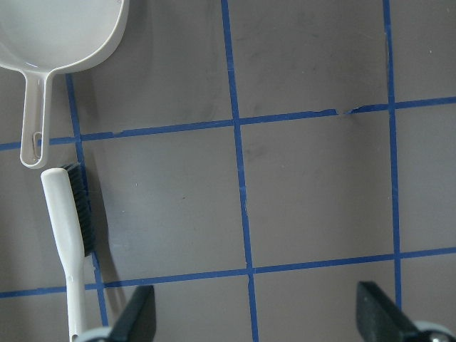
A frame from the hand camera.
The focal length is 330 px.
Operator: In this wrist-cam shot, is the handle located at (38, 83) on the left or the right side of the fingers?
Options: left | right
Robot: left
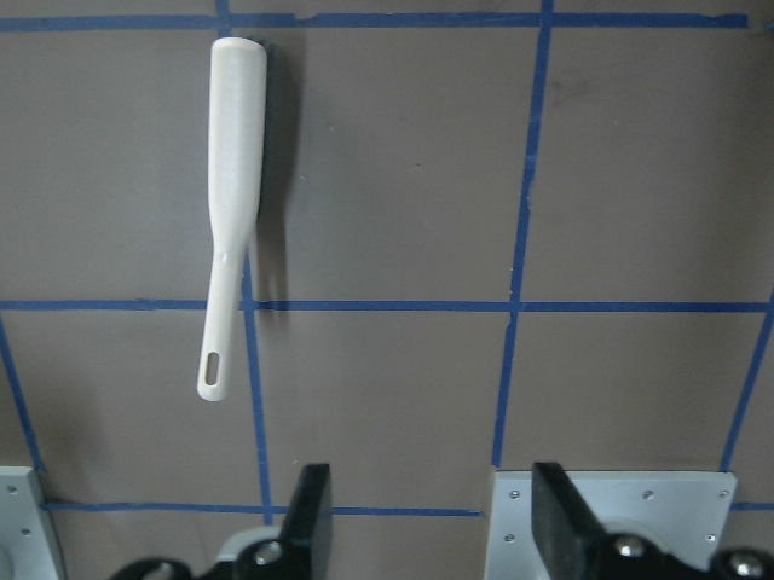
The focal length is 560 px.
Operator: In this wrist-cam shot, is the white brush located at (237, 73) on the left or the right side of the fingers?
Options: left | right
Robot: left
